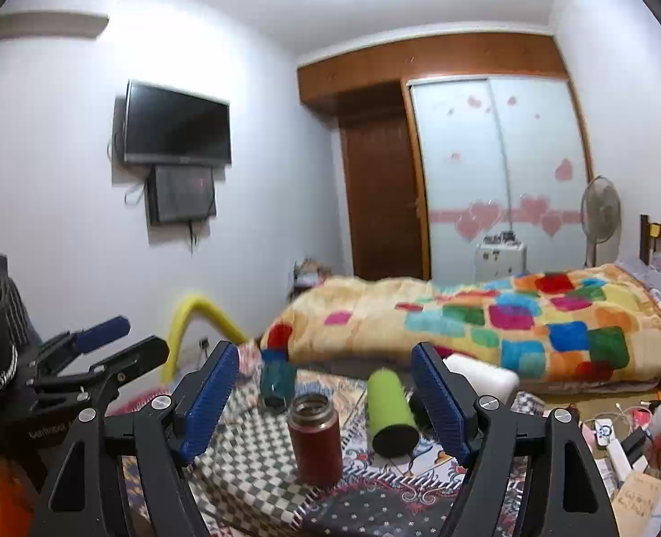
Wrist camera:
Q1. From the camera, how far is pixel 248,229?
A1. roughly 1.82 m

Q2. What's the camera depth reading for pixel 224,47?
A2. roughly 1.47 m

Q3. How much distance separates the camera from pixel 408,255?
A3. roughly 2.92 m

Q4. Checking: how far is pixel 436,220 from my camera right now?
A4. roughly 2.17 m

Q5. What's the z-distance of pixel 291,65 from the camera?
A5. roughly 2.24 m

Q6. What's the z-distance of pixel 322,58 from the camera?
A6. roughly 2.20 m

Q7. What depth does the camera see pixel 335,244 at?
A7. roughly 3.02 m

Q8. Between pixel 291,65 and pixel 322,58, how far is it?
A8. roughly 0.32 m

